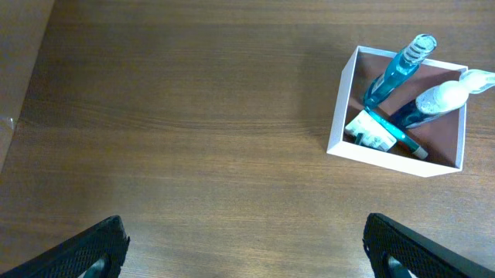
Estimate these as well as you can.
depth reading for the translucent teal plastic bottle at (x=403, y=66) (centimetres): 39.7
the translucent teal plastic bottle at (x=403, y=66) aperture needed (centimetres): 3.7
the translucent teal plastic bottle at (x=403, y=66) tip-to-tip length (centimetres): 17.4
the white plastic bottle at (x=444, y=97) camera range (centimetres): 39.0
